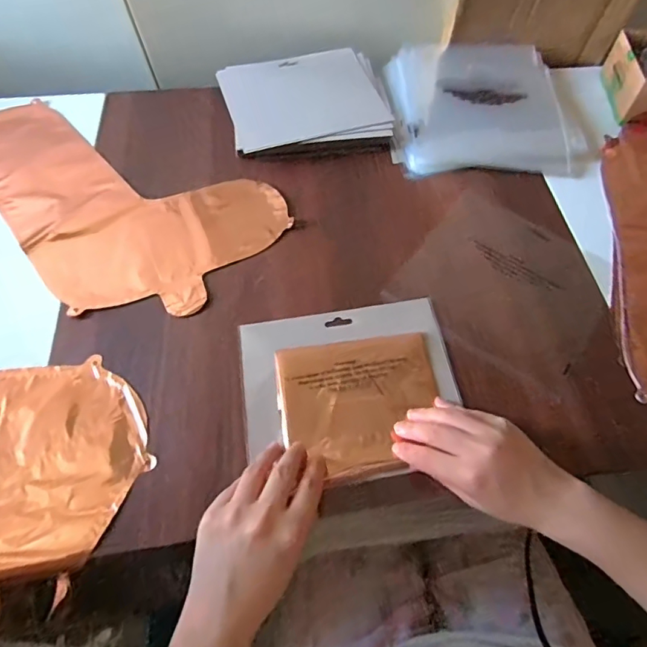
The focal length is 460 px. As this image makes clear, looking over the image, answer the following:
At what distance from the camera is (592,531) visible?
1.106 feet

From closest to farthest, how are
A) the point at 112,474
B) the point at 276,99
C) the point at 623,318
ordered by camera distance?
the point at 112,474 → the point at 623,318 → the point at 276,99

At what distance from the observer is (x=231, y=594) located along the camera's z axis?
0.322 meters

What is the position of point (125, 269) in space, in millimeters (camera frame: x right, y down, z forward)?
(-210, -61, 509)

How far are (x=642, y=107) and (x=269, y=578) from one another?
2.371 ft

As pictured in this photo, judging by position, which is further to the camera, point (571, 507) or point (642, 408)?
point (642, 408)

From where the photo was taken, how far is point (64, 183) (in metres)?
0.570

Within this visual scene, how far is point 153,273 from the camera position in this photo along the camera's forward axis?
0.502m

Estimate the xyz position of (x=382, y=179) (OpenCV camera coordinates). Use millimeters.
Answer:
(75, -184, 561)

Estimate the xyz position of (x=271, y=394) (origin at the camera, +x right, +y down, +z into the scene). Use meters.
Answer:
(-0.046, 0.063, 0.435)

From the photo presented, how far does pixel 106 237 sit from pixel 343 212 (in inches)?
10.62

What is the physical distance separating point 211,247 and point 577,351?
0.402 m

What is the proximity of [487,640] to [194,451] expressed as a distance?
37.2 cm

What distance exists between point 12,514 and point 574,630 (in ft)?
1.864

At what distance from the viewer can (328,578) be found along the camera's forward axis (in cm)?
55.8

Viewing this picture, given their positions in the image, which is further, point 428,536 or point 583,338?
point 428,536

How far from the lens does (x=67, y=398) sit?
1.460ft

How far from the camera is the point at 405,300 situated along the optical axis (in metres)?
0.480

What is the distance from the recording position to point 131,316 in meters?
0.482

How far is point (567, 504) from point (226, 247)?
1.323 ft

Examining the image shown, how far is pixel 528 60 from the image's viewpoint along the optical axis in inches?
24.52

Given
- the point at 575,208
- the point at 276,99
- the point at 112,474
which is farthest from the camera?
the point at 276,99
